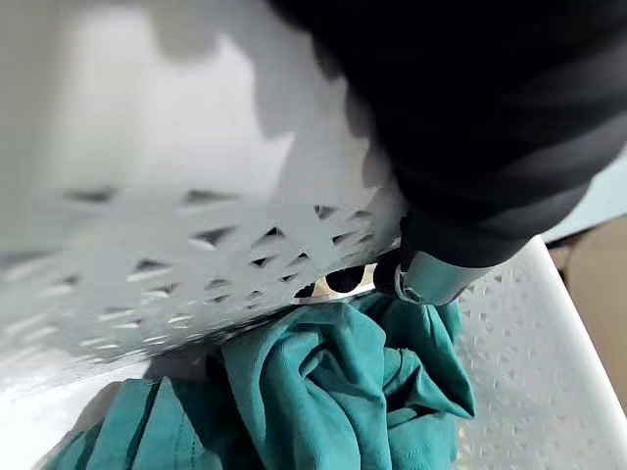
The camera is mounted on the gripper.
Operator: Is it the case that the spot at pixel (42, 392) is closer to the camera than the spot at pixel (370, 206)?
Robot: nope
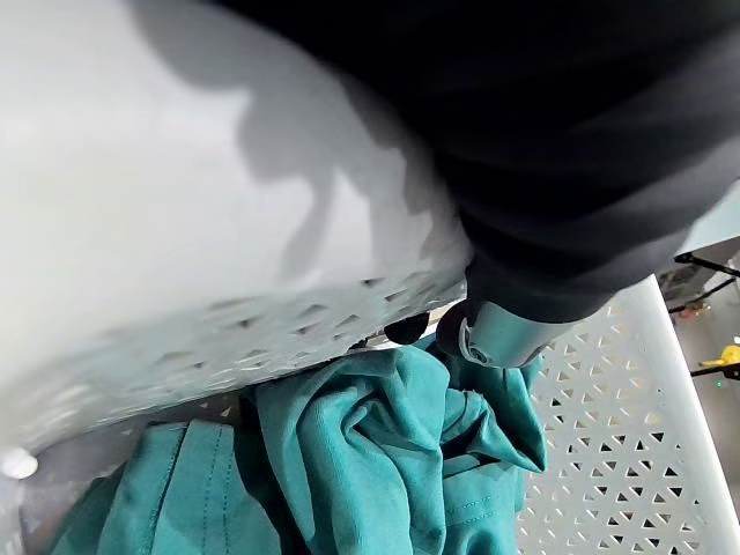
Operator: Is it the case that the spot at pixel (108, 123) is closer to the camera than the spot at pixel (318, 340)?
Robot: yep
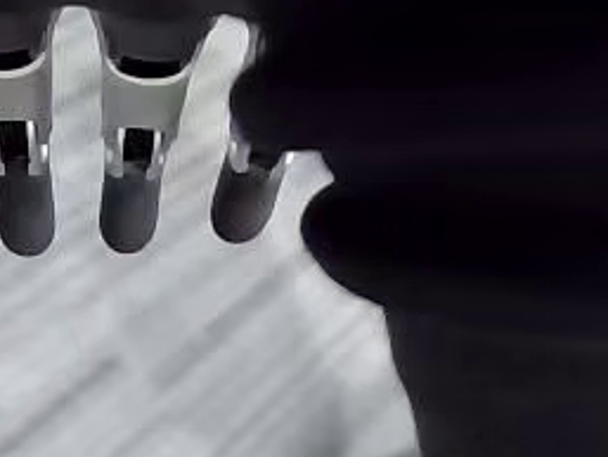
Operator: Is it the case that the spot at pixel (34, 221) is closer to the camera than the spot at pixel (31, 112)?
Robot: nope
